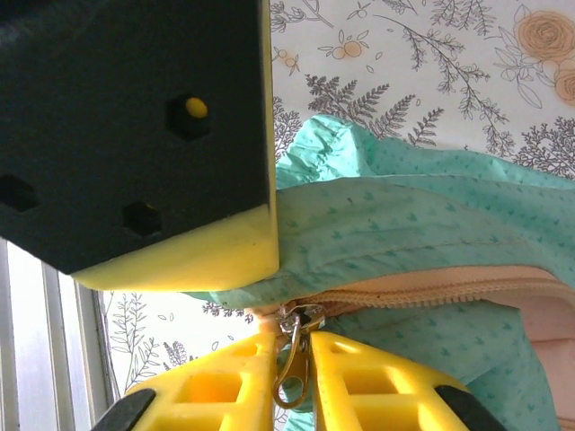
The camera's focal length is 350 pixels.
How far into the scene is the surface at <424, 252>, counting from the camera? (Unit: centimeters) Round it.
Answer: Approx. 10cm
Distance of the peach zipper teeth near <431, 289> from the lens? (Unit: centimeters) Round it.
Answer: Approx. 10cm
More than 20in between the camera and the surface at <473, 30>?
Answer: No
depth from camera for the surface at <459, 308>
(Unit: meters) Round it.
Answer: Approx. 0.10m
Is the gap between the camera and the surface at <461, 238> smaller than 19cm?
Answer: Yes
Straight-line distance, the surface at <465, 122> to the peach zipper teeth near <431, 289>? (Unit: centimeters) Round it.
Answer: Approx. 16cm
